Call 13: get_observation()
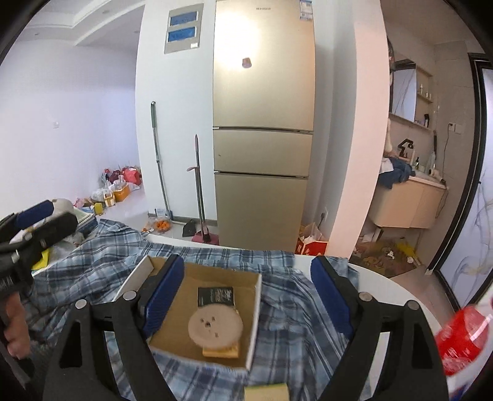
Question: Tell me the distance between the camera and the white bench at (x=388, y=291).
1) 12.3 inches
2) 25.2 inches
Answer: 1)

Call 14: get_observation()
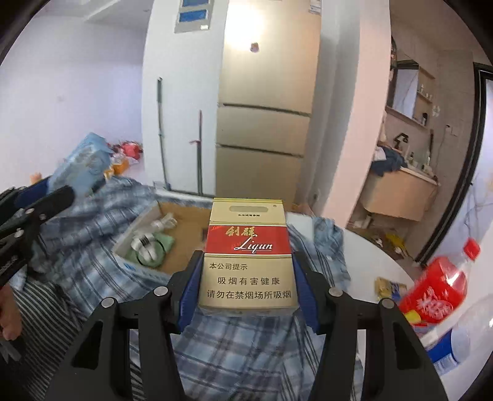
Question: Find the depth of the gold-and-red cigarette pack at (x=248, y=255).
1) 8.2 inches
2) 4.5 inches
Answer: 2)

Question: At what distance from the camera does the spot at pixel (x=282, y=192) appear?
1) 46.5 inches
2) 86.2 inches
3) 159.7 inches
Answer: 1)

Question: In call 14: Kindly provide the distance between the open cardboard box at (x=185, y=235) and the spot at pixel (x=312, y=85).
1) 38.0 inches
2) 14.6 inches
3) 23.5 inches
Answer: 1)

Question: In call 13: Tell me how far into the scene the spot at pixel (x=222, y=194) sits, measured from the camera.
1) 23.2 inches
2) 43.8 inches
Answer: 2)

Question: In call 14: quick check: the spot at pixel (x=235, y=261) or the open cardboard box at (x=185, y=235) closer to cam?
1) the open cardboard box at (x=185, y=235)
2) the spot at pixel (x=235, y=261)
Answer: 2)

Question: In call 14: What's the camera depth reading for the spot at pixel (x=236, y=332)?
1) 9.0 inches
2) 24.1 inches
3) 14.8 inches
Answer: 1)

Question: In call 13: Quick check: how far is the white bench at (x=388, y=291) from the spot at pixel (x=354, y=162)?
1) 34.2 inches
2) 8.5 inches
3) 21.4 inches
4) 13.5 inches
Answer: 1)

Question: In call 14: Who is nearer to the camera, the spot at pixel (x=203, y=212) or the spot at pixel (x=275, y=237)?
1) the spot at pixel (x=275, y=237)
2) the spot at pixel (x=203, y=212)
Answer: 1)

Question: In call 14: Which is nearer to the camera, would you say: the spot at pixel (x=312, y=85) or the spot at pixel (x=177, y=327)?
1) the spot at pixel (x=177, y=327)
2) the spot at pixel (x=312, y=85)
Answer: 1)

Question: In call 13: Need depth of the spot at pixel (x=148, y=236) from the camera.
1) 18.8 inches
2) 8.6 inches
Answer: 1)

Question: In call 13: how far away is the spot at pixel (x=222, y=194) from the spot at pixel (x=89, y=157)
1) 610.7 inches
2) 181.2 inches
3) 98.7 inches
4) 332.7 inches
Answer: 3)

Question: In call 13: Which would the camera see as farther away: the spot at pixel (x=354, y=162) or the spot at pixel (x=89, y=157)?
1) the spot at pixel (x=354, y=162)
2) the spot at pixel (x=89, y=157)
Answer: 2)

